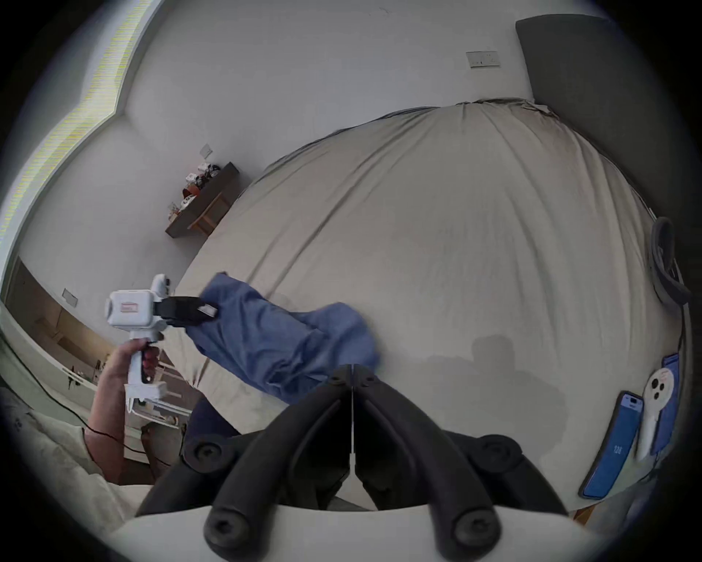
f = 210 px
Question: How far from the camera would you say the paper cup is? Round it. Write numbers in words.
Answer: not in the image

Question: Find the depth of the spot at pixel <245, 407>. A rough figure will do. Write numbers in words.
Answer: three hundred twenty-five millimetres

